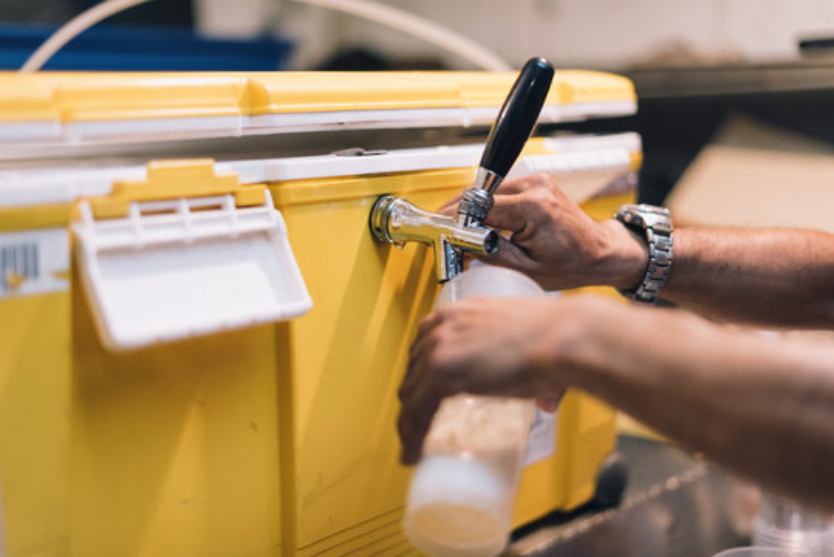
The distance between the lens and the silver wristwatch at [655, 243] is 98 cm.
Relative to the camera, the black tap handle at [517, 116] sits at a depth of 79 cm.
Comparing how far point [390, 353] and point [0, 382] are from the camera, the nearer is point [0, 382].
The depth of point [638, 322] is 67 cm.
